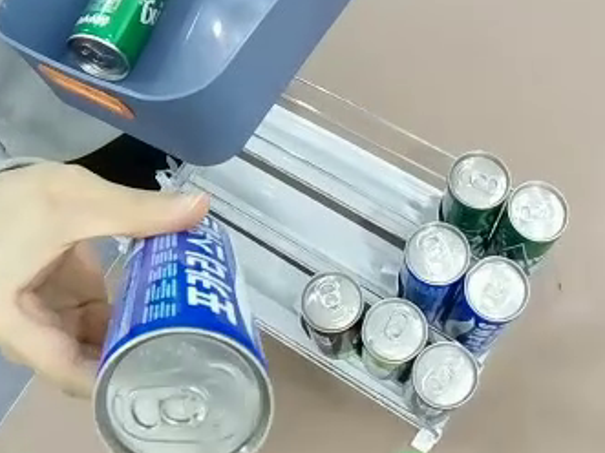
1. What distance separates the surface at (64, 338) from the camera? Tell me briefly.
From where the picture was taken, the surface at (64, 338) is about 0.255 meters away.
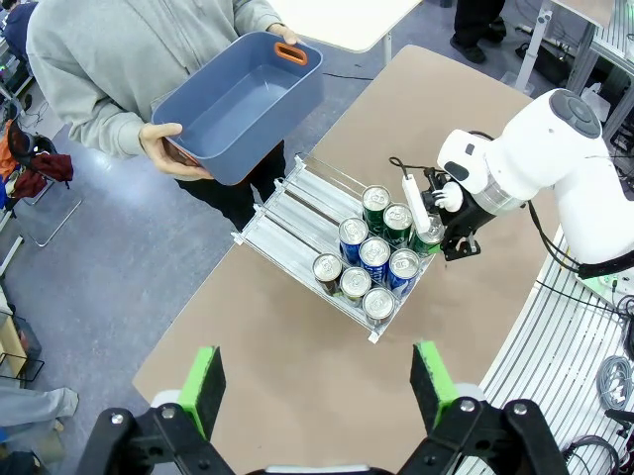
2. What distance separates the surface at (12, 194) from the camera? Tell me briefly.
From where the picture was taken, the surface at (12, 194) is about 1.617 meters away.
